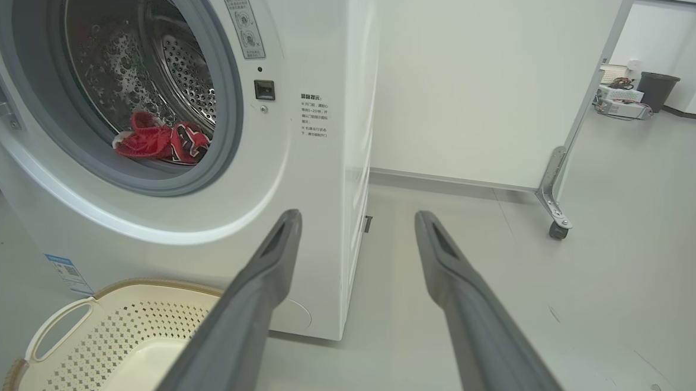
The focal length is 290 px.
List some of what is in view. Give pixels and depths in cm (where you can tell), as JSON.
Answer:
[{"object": "black caster", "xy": [557, 230], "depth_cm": 83.4}, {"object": "washing machine", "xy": [324, 175], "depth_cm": 33.4}, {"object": "dark bin", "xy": [658, 89], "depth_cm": 208.7}, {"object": "cream basket", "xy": [62, 328]}]

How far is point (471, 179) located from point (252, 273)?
994mm

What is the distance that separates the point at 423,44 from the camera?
0.753 m

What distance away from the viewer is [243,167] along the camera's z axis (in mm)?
365

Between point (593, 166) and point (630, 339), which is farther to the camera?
point (593, 166)

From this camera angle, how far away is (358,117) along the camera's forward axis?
0.370 meters

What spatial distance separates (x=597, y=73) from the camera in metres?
0.718

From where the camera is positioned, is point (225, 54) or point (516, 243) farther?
point (516, 243)

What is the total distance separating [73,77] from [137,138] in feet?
0.383

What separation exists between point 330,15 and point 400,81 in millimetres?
620

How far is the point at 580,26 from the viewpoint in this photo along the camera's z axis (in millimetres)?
667

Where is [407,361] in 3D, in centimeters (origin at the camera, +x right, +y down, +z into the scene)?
(10.6, 29.6, 52.5)

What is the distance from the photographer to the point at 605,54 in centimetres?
69.0

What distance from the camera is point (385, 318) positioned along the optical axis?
1.958ft

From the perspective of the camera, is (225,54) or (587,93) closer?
(225,54)

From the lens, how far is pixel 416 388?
1.594ft

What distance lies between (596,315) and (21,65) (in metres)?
1.080

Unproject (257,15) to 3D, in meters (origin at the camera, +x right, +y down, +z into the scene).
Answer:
(-0.084, -0.168, 0.266)
